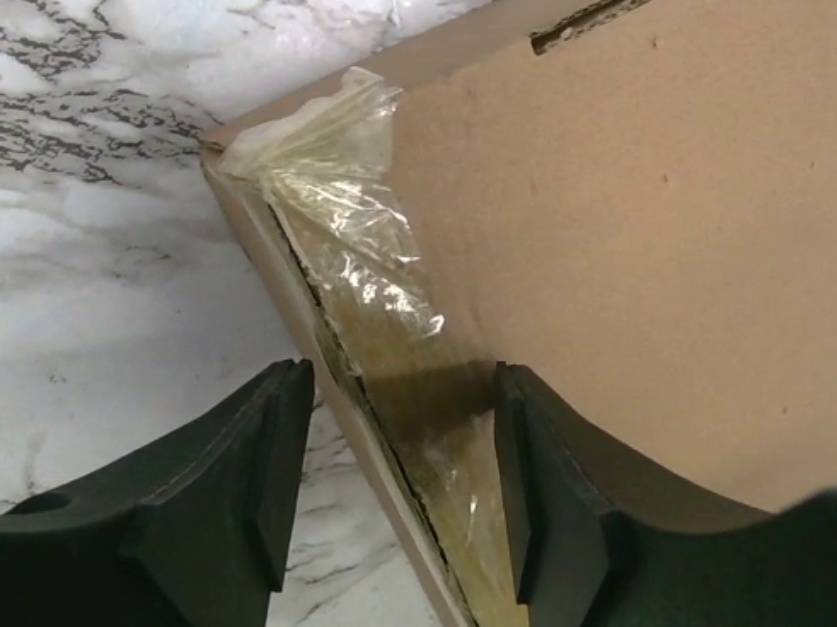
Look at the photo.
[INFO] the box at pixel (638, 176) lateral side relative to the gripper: right
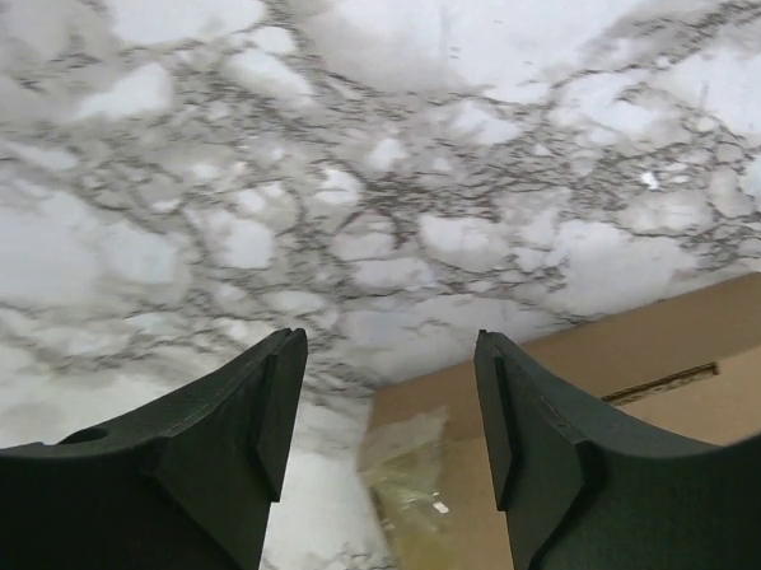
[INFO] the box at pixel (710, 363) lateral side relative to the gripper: right
